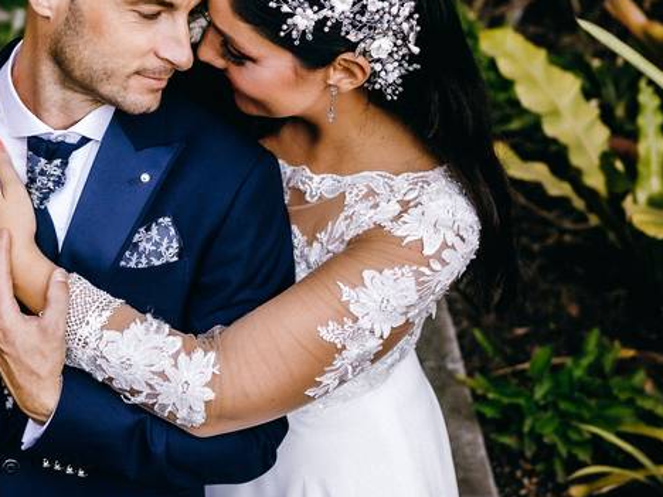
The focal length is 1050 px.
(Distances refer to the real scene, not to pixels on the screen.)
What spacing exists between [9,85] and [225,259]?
55 cm

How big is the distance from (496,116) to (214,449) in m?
3.30

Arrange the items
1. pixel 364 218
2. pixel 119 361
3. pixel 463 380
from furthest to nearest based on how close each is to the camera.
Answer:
1. pixel 463 380
2. pixel 364 218
3. pixel 119 361

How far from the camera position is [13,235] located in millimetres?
1784

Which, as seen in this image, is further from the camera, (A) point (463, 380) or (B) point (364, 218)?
(A) point (463, 380)

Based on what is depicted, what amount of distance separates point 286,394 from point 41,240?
1.83ft

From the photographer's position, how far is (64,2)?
74.7 inches

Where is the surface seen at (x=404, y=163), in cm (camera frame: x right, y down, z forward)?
(16, -19, 238)

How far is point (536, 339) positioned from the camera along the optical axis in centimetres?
418

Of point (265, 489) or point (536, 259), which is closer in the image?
point (265, 489)

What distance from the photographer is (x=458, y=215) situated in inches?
90.5

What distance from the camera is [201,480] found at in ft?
6.53

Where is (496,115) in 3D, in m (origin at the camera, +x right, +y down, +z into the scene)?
(0.76, -0.62, 4.97)

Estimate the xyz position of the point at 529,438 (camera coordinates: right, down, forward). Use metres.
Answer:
(0.66, 0.64, 3.63)

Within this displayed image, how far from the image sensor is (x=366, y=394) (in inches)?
96.2

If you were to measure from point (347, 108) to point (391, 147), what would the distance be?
134 millimetres

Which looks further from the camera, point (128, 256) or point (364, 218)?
point (364, 218)

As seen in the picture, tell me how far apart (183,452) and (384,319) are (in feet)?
1.64

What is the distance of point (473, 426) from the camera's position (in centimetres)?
375

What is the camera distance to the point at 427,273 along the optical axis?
7.29 feet

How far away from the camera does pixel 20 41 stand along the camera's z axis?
207 centimetres

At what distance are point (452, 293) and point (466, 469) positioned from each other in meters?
1.10

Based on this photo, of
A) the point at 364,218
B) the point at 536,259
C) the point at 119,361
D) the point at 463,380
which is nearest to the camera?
the point at 119,361
